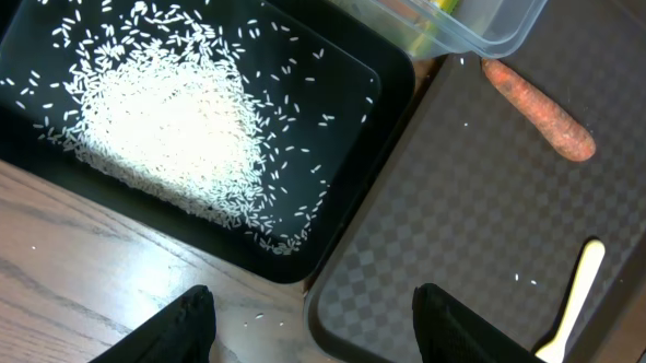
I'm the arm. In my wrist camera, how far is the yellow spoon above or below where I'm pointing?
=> 236 mm down.
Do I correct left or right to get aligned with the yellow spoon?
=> Right.
